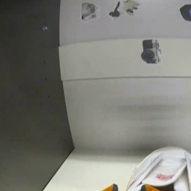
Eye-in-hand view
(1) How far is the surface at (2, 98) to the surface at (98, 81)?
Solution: approximately 17.2cm
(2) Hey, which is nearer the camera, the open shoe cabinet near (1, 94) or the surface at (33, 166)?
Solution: the open shoe cabinet near (1, 94)
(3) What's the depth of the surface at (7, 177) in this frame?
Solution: approximately 15.9cm
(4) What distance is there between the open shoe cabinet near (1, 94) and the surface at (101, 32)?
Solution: approximately 20.3cm
